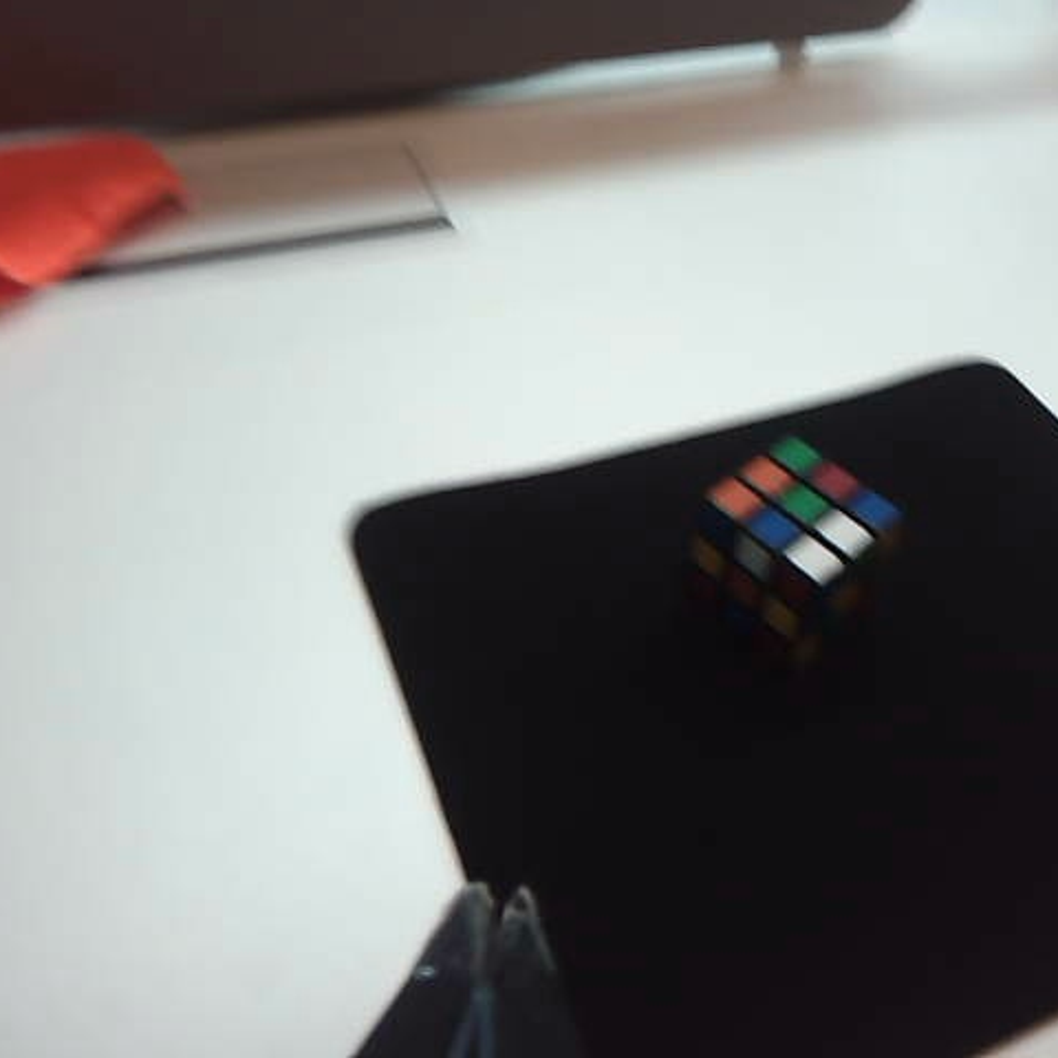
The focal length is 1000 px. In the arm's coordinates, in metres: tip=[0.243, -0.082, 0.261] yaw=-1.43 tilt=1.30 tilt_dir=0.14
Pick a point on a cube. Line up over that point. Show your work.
Cube: at (787, 545)
Going straight down, the gripper lands: below the image
Gap right in the image ≈ 0.084 m
Gap up in the image ≈ 0.223 m
Image right, in the arm's axes = (cos(yaw), sin(yaw)) = (cos(-1.43), sin(-1.43)) = (0.140, -0.990)
Image up, in the arm's axes = (-sin(yaw), cos(yaw)) = (0.990, 0.140)
Move = gap right · image right + gap up · image up = 0.084 · (0.140, -0.990) + 0.223 · (0.990, 0.140) = (0.233, -0.052) m
Goal = tip + move = (0.243, -0.082) + (0.233, -0.052) = (0.476, -0.134) m
Length of the move = √(0.233² + (-0.052)²) = 0.239 m
Lined up already (within 0.02 m)? 0.239 ≥ 0.02, so no
